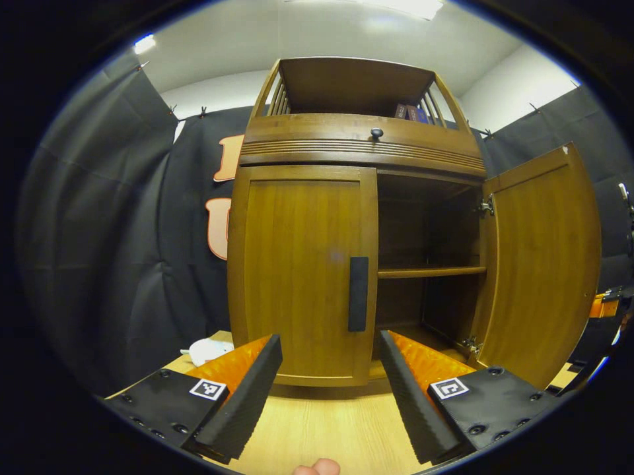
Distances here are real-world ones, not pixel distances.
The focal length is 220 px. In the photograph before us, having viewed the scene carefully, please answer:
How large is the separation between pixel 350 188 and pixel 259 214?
0.18 meters

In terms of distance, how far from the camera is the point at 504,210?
0.986 feet

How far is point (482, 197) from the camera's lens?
36.3 centimetres

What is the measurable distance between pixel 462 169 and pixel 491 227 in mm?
158

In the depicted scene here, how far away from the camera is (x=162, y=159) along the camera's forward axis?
0.83m

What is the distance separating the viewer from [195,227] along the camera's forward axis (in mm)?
919

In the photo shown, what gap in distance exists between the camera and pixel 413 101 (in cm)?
64.5

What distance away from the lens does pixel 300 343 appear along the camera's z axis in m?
0.36

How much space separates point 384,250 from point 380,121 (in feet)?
1.57

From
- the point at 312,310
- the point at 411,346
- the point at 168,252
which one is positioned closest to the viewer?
the point at 411,346

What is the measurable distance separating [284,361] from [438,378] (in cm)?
37.5

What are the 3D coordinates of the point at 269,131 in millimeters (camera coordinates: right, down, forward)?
(-105, -260, 397)

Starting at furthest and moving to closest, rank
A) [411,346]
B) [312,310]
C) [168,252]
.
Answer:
[168,252]
[312,310]
[411,346]

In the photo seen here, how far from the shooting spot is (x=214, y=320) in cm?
92.3

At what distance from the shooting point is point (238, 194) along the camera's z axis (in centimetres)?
37.8

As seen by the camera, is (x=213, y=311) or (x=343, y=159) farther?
(x=213, y=311)

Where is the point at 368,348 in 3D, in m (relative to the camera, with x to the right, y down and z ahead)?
(0.097, 0.244, 0.347)

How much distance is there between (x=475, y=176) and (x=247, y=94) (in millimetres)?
1378

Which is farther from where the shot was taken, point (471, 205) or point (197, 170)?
point (197, 170)

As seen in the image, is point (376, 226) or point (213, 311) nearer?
point (376, 226)

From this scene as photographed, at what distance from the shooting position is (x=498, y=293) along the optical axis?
0.30 metres

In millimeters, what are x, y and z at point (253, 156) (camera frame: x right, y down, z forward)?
(-129, -185, 385)

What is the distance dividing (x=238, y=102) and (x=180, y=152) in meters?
0.51
